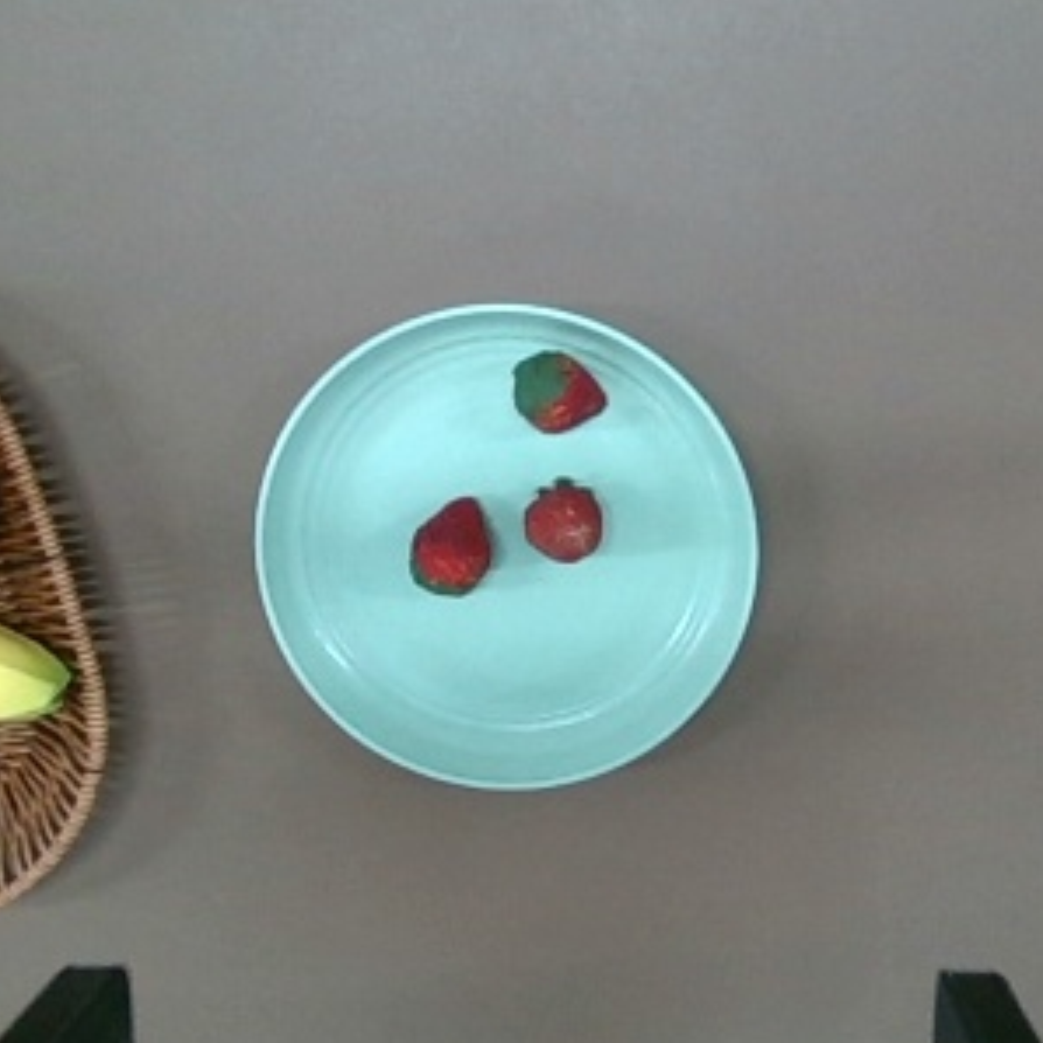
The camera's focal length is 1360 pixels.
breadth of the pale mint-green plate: 8 inches
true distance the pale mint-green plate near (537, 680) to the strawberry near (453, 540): 3 inches
